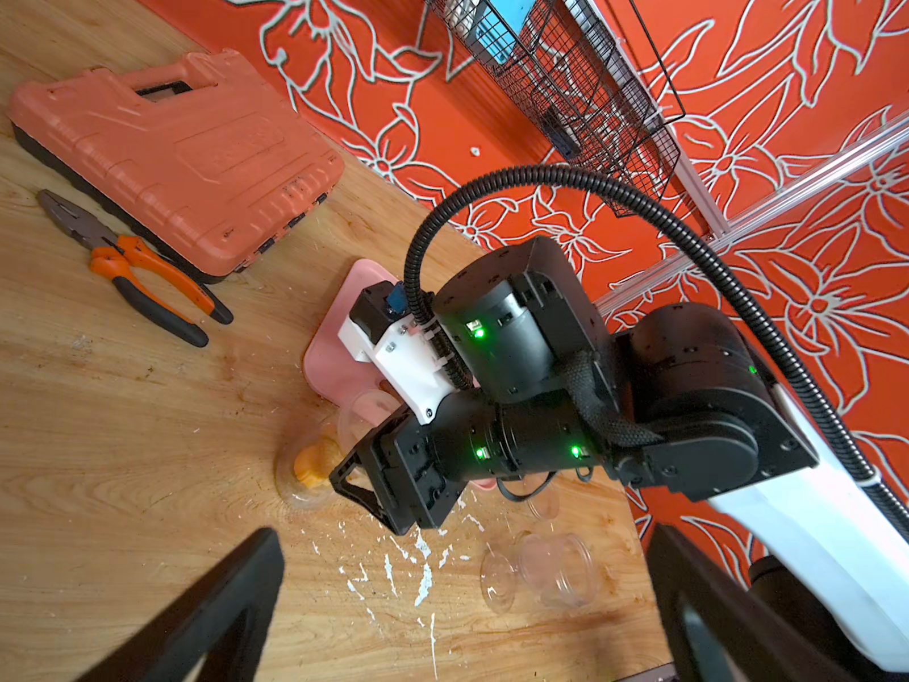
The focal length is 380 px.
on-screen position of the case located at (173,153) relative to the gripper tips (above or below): above
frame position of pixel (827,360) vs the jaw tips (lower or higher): higher
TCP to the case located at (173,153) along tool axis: 32.6 cm
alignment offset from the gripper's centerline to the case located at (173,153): left by 26.9 cm; up by 6.5 cm
